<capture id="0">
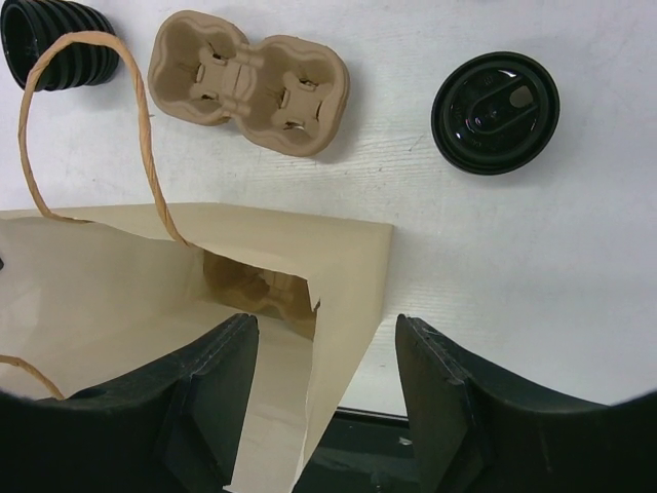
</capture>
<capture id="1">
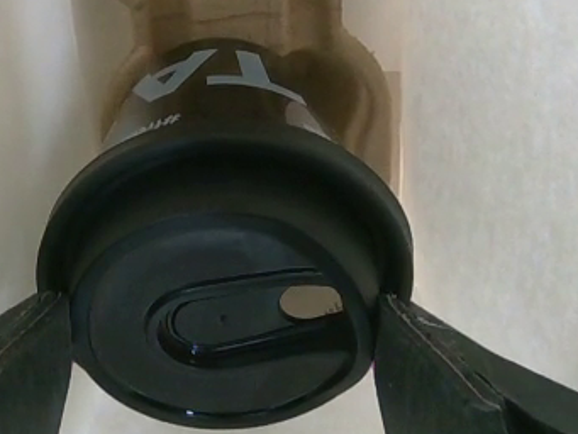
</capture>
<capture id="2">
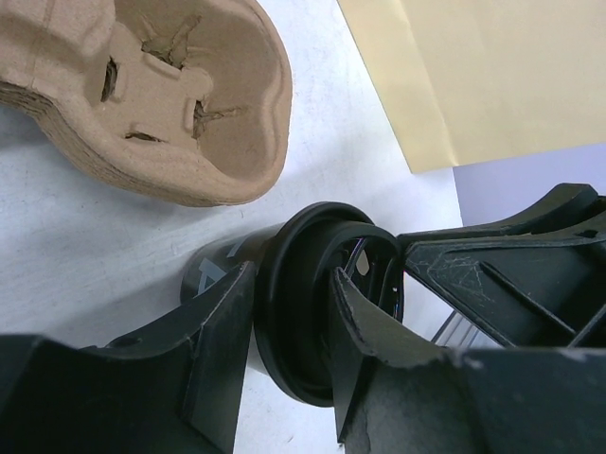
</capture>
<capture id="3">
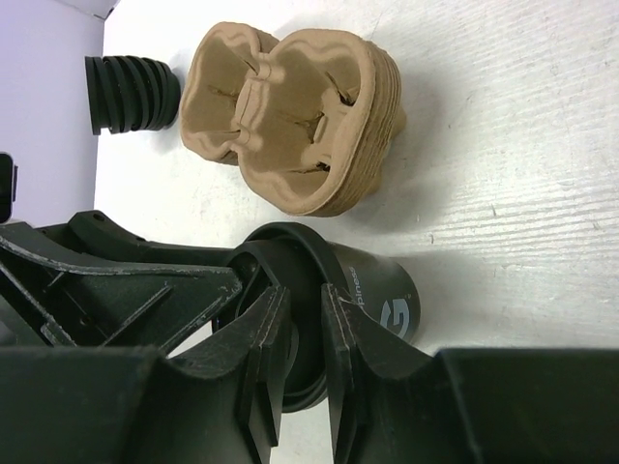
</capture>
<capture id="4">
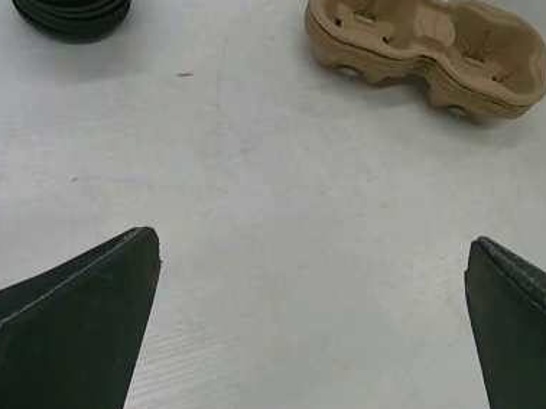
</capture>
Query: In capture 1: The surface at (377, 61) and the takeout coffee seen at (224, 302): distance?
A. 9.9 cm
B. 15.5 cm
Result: A
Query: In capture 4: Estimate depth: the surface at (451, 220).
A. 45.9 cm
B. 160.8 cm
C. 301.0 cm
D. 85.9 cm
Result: A
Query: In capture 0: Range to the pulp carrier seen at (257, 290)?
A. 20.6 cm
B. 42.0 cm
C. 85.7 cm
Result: B
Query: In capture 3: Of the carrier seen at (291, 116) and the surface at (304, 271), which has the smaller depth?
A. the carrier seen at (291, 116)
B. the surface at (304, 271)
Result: B
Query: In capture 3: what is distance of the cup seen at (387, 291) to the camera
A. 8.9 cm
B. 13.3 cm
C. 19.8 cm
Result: C
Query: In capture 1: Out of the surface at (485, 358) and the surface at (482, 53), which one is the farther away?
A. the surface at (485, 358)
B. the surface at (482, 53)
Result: B
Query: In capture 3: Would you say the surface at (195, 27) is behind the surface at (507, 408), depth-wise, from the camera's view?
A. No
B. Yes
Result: B
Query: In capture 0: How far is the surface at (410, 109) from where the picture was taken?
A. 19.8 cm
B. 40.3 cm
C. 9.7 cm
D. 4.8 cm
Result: B
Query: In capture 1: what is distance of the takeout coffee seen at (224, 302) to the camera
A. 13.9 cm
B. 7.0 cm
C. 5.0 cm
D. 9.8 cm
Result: A
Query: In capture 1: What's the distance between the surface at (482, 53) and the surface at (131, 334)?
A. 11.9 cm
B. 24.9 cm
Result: A
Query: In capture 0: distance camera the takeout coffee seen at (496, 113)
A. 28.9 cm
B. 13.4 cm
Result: A
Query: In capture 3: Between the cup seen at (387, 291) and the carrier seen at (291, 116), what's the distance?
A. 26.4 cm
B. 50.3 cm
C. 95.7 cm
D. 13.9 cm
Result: D
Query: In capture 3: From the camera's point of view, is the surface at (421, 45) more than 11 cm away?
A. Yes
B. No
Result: A
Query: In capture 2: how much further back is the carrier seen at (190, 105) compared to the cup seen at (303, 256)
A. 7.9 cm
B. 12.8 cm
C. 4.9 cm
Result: C
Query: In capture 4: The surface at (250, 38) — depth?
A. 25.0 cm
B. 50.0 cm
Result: B
